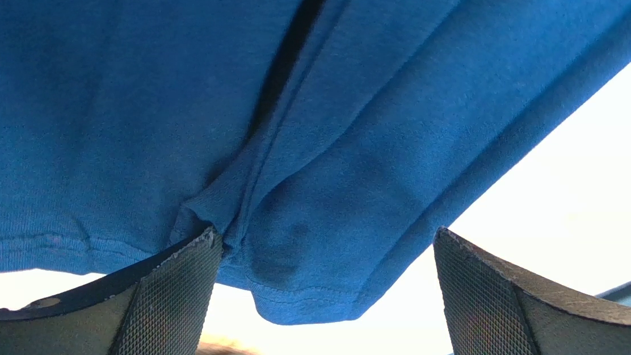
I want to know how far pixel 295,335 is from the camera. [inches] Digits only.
9.5
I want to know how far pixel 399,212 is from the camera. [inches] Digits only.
5.7
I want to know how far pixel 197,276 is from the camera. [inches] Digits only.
4.8
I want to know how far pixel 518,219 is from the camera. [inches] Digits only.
6.9
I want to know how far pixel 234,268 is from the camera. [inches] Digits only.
6.3
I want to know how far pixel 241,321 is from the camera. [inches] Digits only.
8.6
